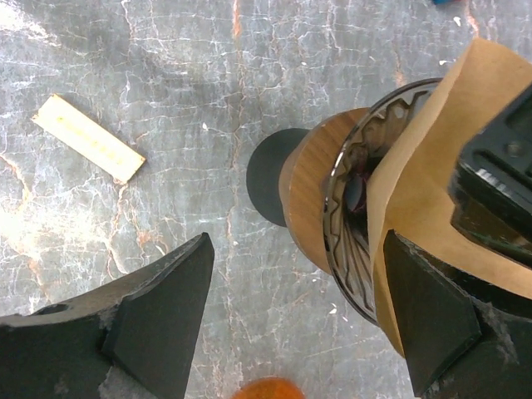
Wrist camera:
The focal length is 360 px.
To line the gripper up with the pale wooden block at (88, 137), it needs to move 15.6 cm to the left.
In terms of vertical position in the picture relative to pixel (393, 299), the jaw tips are further up.
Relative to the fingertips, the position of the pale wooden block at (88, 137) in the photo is higher.
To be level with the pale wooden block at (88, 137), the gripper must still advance 12.1 cm.
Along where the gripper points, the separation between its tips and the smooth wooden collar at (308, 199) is 4.0 cm.
